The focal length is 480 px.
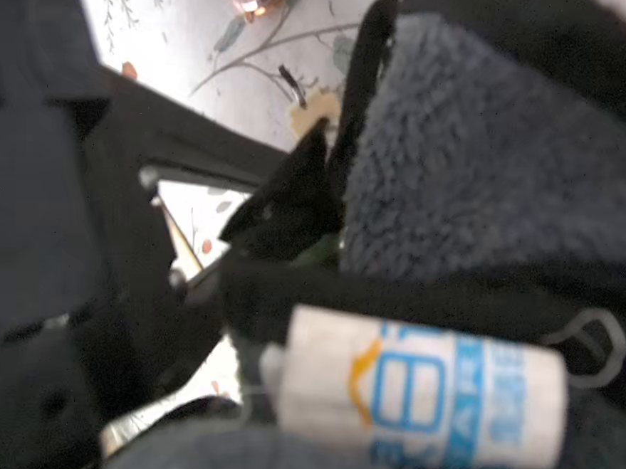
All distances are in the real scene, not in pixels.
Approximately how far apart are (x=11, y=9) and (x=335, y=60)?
0.097 m

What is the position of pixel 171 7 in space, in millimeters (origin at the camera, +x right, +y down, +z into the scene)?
(-54, -84, 203)

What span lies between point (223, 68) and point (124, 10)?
6.7cm

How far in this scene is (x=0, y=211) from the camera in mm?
67

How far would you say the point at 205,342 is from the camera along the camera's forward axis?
11.4cm

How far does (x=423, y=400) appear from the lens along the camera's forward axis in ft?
0.191

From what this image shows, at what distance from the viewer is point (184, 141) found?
120 millimetres

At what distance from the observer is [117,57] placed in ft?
0.766

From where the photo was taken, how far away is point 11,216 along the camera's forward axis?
0.221ft

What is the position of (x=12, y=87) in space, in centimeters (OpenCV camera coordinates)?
(-3.9, -1.8, 7.0)

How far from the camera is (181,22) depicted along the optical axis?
20.0cm

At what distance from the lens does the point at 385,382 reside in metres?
0.059

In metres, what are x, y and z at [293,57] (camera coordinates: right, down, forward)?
(-0.005, -0.055, 0.164)

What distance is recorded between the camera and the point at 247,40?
0.583ft

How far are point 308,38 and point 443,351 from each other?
12.5 centimetres
